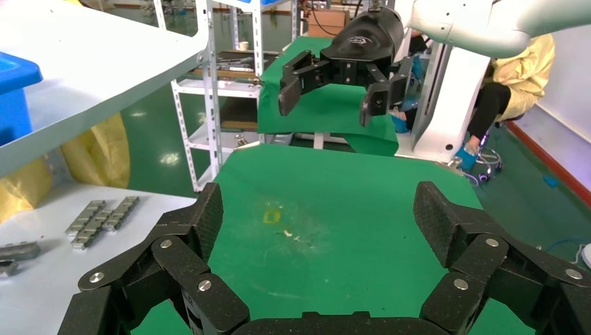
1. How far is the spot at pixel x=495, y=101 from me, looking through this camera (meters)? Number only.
1.67
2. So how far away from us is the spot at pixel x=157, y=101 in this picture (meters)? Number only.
2.91
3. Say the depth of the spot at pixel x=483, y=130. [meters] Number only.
1.73
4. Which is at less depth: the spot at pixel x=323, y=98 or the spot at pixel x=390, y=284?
spot at pixel x=390, y=284
